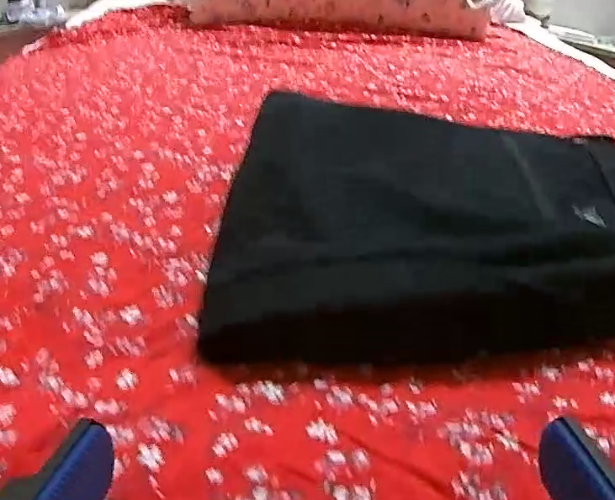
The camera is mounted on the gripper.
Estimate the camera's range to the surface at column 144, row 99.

Somewhere near 60.7 cm.

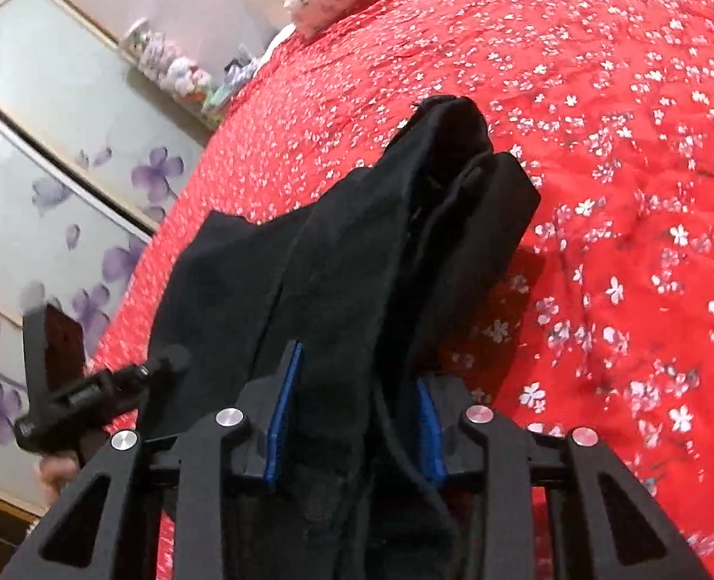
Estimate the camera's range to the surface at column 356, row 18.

Somewhere near 65.1 cm.

